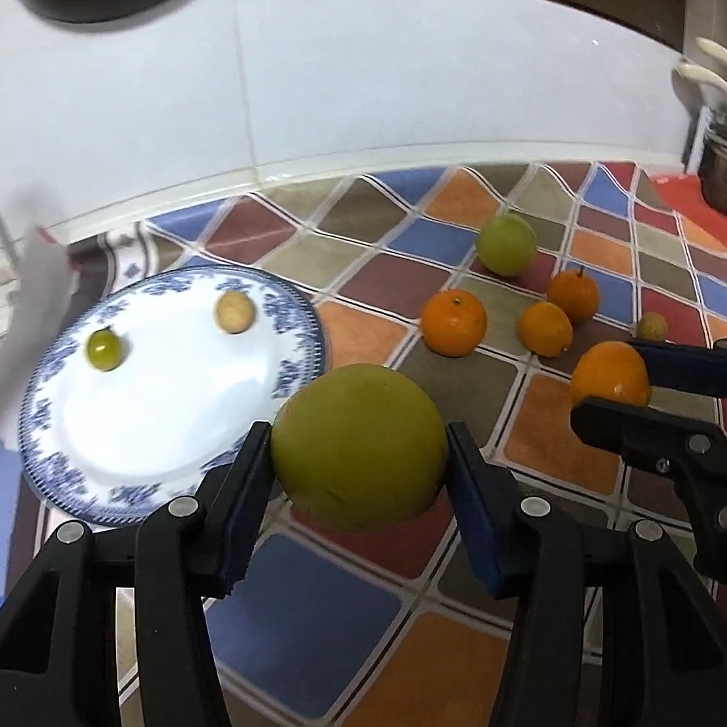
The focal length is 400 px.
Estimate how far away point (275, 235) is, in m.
0.365
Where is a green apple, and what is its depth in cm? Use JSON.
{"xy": [506, 244], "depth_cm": 28.4}
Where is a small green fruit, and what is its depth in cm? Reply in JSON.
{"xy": [104, 348], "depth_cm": 23.2}
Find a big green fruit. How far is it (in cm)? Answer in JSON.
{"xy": [359, 446], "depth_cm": 9.8}
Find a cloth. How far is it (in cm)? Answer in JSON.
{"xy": [337, 603], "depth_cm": 14.0}
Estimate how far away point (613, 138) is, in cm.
45.0
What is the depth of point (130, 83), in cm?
26.3
